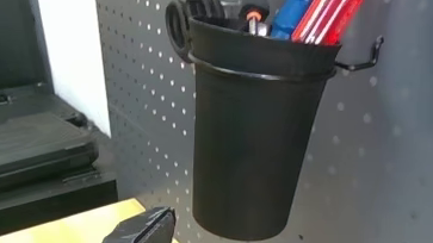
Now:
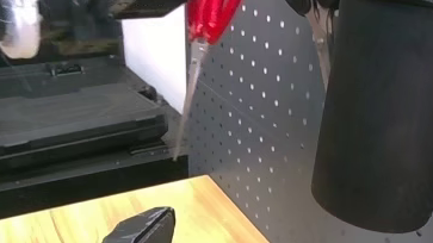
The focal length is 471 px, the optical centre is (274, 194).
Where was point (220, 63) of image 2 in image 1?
[135, 97]
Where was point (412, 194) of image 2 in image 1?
[265, 210]
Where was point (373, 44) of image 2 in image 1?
[219, 105]
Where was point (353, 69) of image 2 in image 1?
[209, 122]
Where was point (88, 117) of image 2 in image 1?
[16, 148]
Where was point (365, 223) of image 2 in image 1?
[233, 235]
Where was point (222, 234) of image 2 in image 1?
out of view
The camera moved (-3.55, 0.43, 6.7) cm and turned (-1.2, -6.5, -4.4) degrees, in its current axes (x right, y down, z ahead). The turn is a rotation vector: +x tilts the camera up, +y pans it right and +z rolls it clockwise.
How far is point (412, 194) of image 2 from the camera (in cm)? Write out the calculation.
Match in image 1: (265, 210)
Lens distortion: small
Corrected for the turn = (265, 210) rotated by (1.2, 6.5, 4.4) degrees = (318, 201)
Shift in x = 318 - 412 = -94 px
Pixels from centre = 318 - 274 = 44 px
Depth = (focal length · move right - pixels from centre · move ahead) / shift = (471 · (-3.55) - 44 · 6.7) / (-94) = (-1672.05 - 294.8) / (-94) = -1966.85 / (-94) = 20.9 cm
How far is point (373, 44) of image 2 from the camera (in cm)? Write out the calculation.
Match in image 1: (219, 105)
Lens distortion: small
Corrected for the turn = (219, 105) rotated by (1.2, 6.5, 4.4) degrees = (280, 93)
Shift in x = 280 - 373 = -93 px
Pixels from centre = 280 - 274 = 6 px
Depth = (focal length · move right - pixels from centre · move ahead) / shift = (471 · (-3.55) - 6 · 6.7) / (-93) = (-1672.05 - 40.2) / (-93) = -1712.25 / (-93) = 18.4 cm
